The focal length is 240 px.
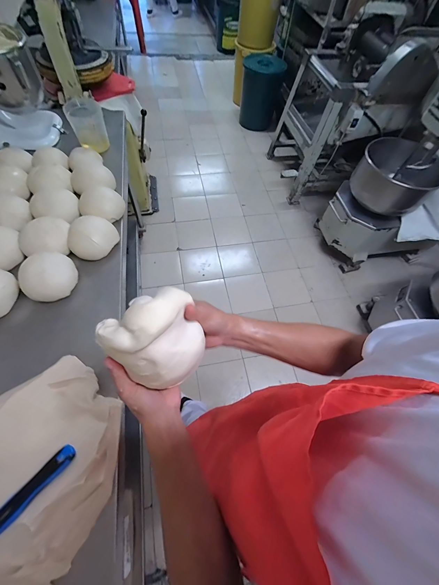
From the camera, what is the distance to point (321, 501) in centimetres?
18.5

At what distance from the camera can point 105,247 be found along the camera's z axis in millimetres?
767

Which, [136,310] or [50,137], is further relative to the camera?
[50,137]

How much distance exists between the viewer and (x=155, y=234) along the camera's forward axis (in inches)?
72.99

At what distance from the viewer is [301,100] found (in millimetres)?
2125

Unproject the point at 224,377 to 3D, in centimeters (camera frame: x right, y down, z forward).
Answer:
(2.9, 52.1, 144.0)

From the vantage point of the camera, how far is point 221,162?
2.39m

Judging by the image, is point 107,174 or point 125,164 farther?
point 125,164

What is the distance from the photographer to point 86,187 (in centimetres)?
89.4

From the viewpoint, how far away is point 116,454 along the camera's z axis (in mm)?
511

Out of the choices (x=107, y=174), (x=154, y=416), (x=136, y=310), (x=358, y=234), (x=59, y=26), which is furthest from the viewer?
(x=358, y=234)

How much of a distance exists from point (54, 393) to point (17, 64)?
110.5 centimetres

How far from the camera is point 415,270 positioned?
188.8 cm

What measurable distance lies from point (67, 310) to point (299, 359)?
0.64 metres

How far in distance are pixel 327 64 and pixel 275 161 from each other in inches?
31.23

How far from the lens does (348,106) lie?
1.51m

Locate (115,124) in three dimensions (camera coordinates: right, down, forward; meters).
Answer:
(-0.516, -0.838, 1.171)

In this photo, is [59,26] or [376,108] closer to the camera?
[59,26]

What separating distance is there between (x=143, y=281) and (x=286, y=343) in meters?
1.43

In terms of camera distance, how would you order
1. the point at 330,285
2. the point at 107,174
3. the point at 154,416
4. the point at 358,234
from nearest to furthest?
the point at 154,416 < the point at 107,174 < the point at 358,234 < the point at 330,285

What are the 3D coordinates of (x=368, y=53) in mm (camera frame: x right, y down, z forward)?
(1100, -1770, 1742)

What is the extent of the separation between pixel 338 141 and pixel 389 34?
0.79m

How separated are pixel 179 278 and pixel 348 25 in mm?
2133
